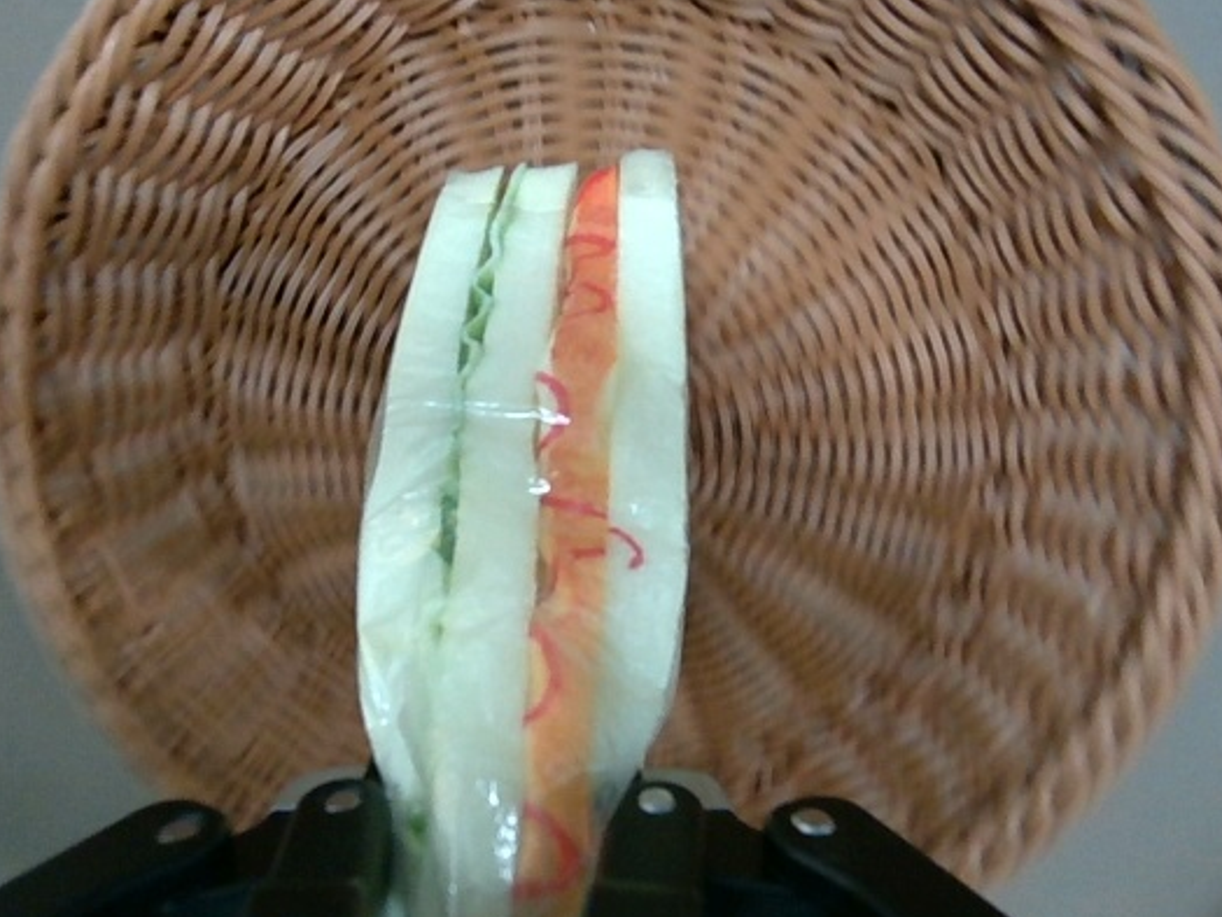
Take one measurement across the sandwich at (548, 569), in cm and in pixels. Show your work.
Real size ≈ 4.8 cm
Endpoints: (360, 569), (686, 569)
Apparent size = 686 − 360 = 326 px
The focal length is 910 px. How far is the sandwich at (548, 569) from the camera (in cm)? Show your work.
Depth = focal length × real size / apparent size = 910 × 4.8 / 326 = 13.4 cm
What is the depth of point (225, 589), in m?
0.261
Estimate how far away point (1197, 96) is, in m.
0.177
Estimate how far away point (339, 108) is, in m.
0.232
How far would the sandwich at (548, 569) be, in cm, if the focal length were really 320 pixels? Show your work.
Depth = focal length × real size / apparent size = 320 × 4.8 / 326 = 4.7 cm
